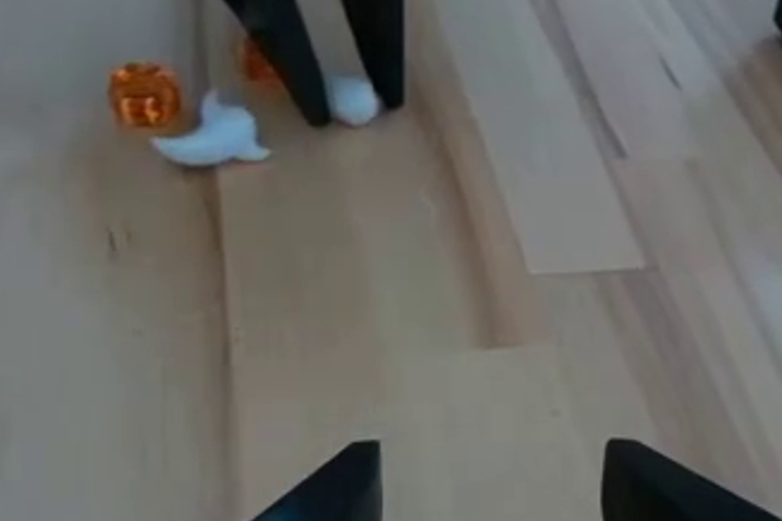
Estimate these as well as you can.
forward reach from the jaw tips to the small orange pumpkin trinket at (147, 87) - 17.4 cm
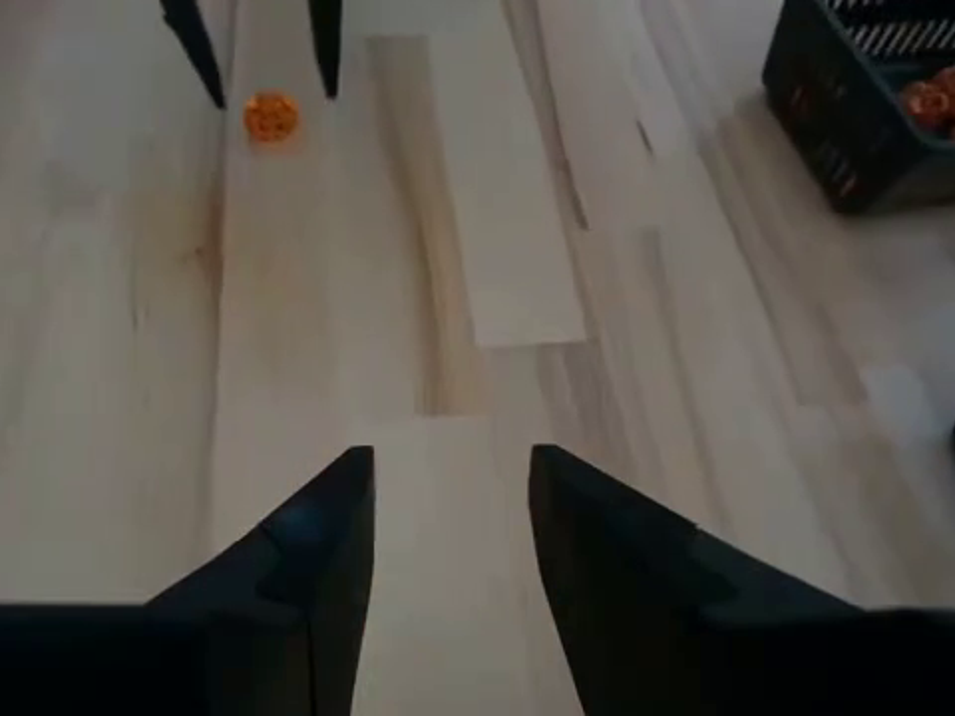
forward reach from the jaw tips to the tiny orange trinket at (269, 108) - 20.6 cm
